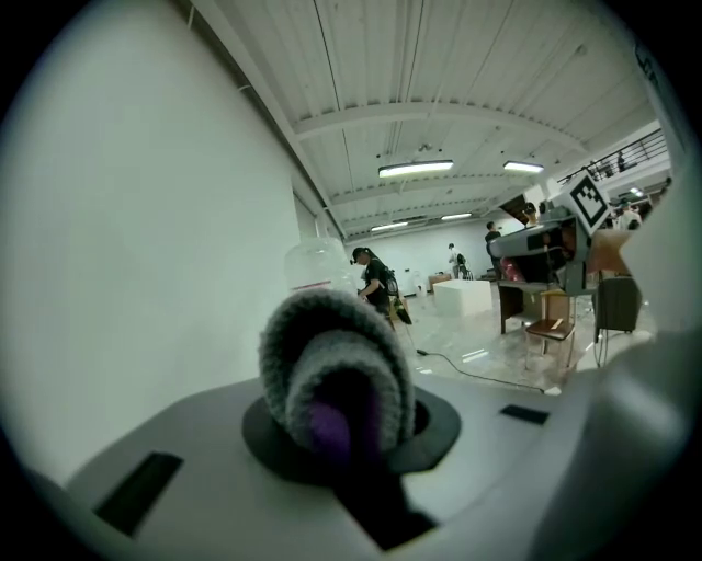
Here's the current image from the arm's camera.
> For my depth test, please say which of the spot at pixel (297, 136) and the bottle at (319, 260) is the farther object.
the spot at pixel (297, 136)
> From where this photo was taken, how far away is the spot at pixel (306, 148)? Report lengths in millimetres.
1674 mm
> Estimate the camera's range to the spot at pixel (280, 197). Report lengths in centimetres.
125.5 cm
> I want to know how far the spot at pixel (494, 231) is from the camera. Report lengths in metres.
2.906 m
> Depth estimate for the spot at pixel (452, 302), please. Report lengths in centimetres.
306.2 cm
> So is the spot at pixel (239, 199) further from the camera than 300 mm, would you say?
yes
